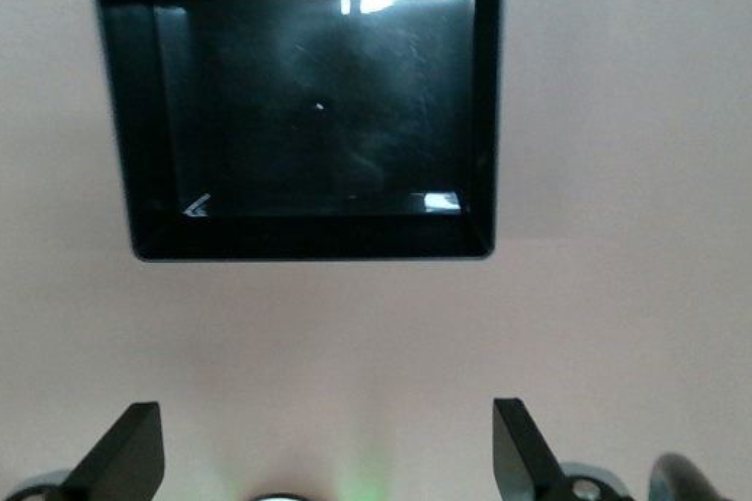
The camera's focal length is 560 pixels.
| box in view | yes |
